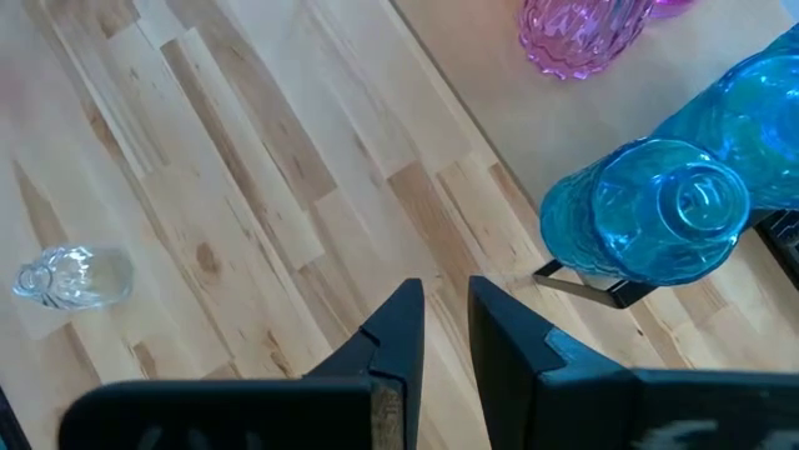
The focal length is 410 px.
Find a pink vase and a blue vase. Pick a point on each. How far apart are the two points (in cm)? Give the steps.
Pink vase: pixel (578, 31), depth ~ 21.7 cm
Blue vase: pixel (644, 216), depth ~ 14.8 cm
Difference across the image ~ 10.1 cm
Depth difference = 21.7 - 14.8 = 6.9 cm
Distance = sqrt(difference across the image**2 + depth difference**2) = sqrt(10.1**2 + 6.9**2) = 12.2 cm
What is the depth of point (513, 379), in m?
0.07
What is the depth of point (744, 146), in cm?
17.0
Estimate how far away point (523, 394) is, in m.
0.07
